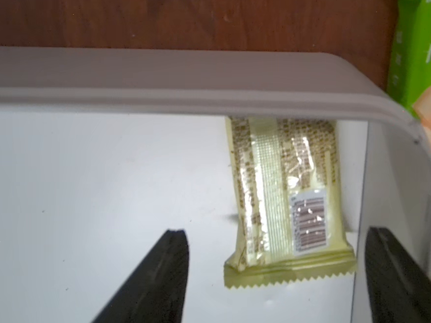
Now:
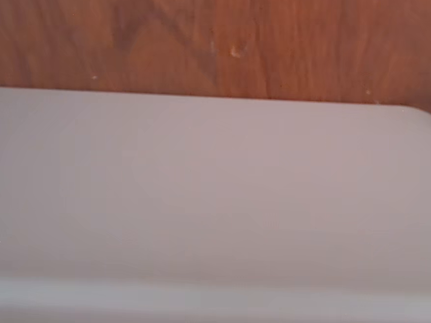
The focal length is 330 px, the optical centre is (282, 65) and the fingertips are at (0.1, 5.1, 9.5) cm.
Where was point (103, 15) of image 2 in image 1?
out of view
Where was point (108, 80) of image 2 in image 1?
[142, 37]
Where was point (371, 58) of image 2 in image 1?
[314, 22]
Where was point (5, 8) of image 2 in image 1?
out of view
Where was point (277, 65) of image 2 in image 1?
[254, 27]
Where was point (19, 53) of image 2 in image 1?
[84, 19]
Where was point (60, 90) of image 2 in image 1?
[108, 48]
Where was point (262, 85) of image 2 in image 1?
[244, 41]
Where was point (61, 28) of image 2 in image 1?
[113, 2]
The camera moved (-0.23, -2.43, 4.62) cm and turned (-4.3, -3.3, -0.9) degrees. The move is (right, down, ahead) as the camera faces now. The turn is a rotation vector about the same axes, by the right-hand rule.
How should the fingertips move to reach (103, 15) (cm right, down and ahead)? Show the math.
In image 1: out of view, so can't triangulate
Depth by eye ≈ 8.0 cm
Right of the camera = (x - centre x) × depth / focal length = (103 - 282) × 8.0 / 330 = -4.3 cm
Down from the camera = (y - centre y) × depth / focal length = (15 - 65) × 8.0 / 330 = -1.2 cm
Offset = (right, down, depth) - fingertips = (-4.3, -1.2, 8.0) - (0.1, 5.1, 9.5) = (-4.4, -6.3, -1.5) cm
Would closing now pinch that exact spot? no
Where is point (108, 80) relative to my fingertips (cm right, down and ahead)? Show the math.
In image 1: (142, 37)
Lens distortion: small
Without the rotation = (142, 37) rotated by (4.3, 3.3, 0.9) degrees = (163, 11)
Parallax in y = 11 - 80 = -69 px
Pixels from centre = 11 - 65 = -54 px
Depth = (focal length × move down - pixels from centre × move ahead) / parallax = (330 × (-2.43) - (-54) × 4.62) / (-69) = (-801.9 - (-249.48)) / (-69) = -552.42 / (-69) = 8.0 cm
Right of the camera = (x - centre x) × depth / focal length = (108 - 282) × 8.0 / 330 = -4.2 cm
Down from the camera = (y - centre y) × depth / focal length = (80 - 65) × 8.0 / 330 = 0.4 cm
Offset = (right, down, depth) - fingertips = (-4.2, 0.4, 8.0) - (0.1, 5.1, 9.5) = (-4.3, -4.7, -1.5) cm
Would closing now pinch that exact spot? no
